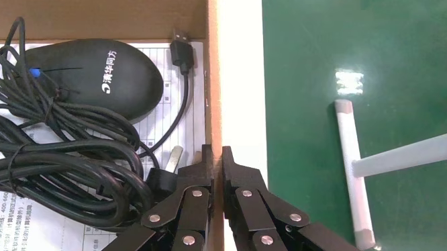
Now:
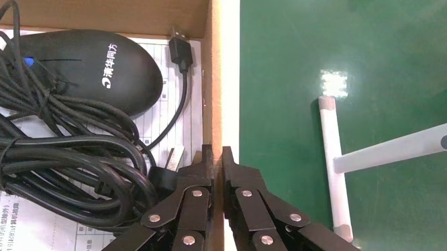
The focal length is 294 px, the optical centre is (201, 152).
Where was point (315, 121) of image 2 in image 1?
[332, 124]
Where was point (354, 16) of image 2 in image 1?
[369, 17]
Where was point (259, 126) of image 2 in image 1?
[275, 132]
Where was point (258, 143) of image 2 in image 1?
[274, 149]
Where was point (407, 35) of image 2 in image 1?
[425, 34]
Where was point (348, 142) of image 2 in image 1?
[367, 145]
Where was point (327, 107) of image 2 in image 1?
[344, 110]
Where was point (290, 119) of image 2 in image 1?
[306, 124]
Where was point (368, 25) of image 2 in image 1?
[383, 26]
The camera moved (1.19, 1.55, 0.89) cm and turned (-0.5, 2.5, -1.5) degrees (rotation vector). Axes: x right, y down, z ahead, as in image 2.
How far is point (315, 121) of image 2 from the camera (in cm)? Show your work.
Match in image 1: (332, 124)
Lens distortion: small
Without the rotation = (332, 124) rotated by (0.5, -2.5, 1.5) degrees = (318, 125)
Disparity in y = 125 - 121 = 4 px, too small to triangulate
Depth: about 94.6 cm
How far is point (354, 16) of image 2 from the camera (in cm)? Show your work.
Match in image 1: (369, 17)
Lens distortion: small
Without the rotation = (369, 17) rotated by (0.5, -2.5, 1.5) degrees = (356, 21)
Disparity in y = 21 - 16 = 5 px, too small to triangulate
Depth: about 103.5 cm
